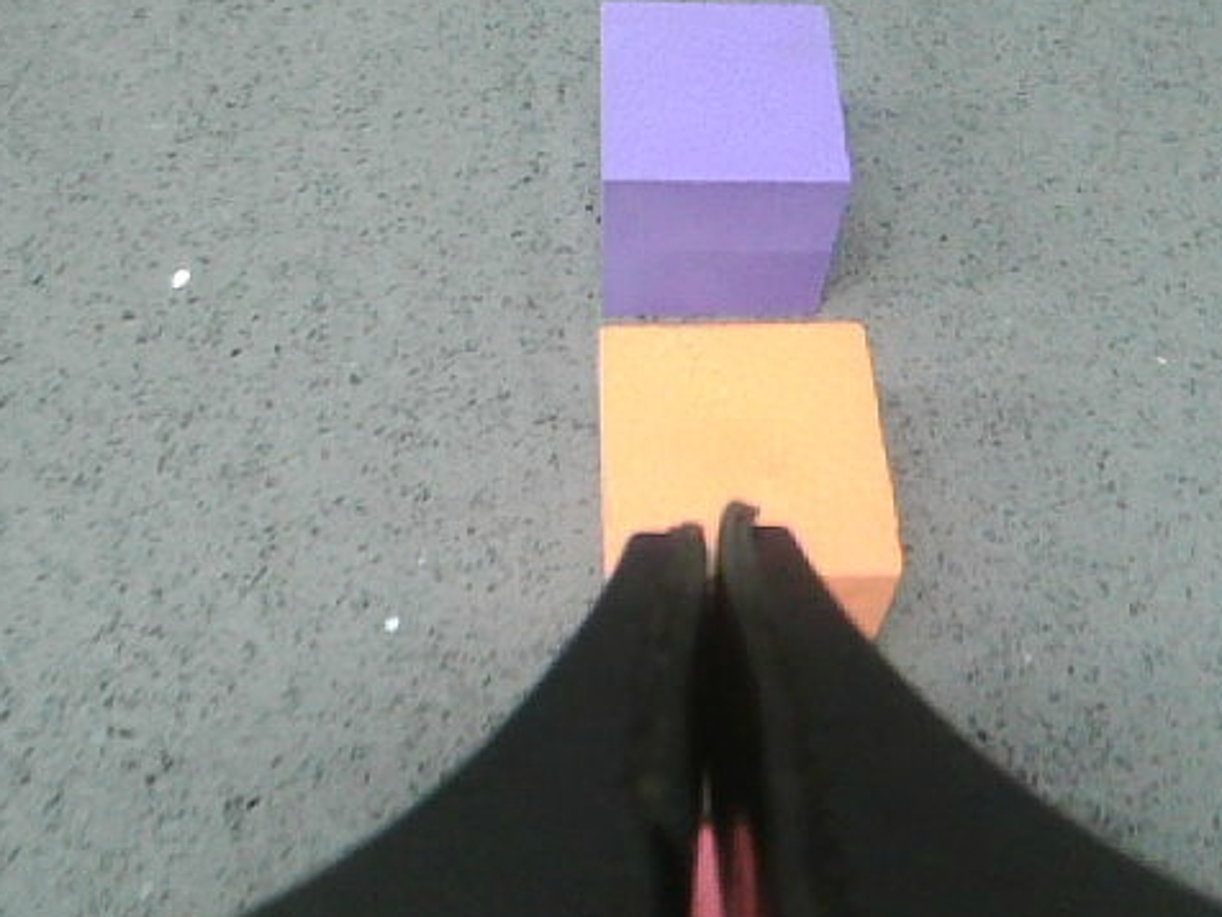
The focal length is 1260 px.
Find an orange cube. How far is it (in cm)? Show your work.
Position in the image: (753, 414)
Opposite edges: (604, 480), (889, 477)
Span in pixels = √((889 - 604)² + (480 - 477)²) = 285 px
Physical span ≈ 5.9 cm
Depth = focal length × physical span / span in pixels = 1260 × 5.9 / 285 = 26.1 cm
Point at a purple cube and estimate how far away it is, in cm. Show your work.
Position in the image: (725, 152)
Opposite edges: (604, 160), (848, 160)
Span in pixels = 848 - 604 = 244 px
Physical span ≈ 6.0 cm
Depth = focal length × physical span / span in pixels = 1260 × 6.0 / 244 = 31.0 cm
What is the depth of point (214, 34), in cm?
40.0
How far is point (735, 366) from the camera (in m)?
0.273
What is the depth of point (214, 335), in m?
0.340
